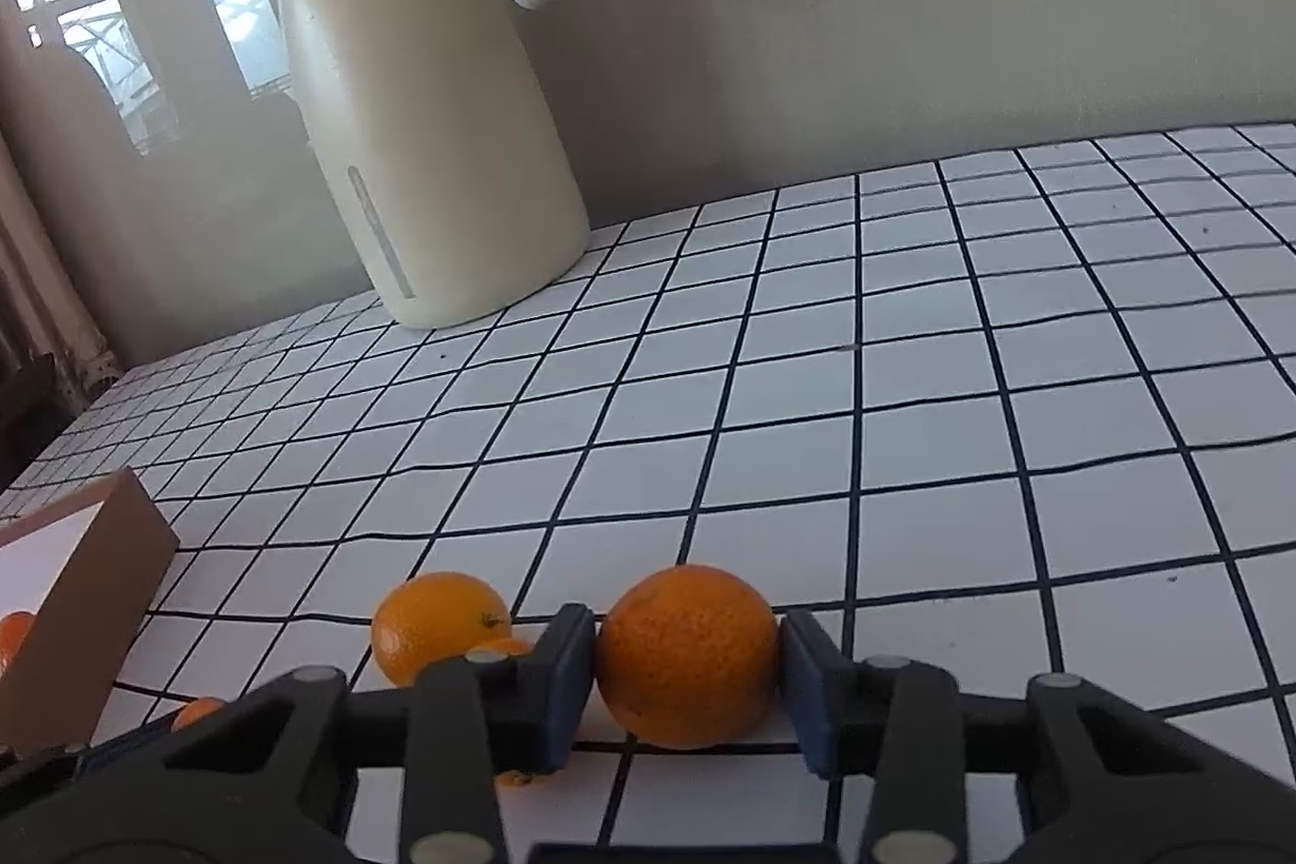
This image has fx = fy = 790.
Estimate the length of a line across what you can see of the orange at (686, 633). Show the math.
Physical size ≈ 3.3 cm
Opposite edges: (686, 565), (686, 748)
Size in pixels = 748 - 565 = 183 px
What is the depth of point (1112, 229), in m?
0.292
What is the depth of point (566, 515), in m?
0.246
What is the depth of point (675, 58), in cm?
43.5
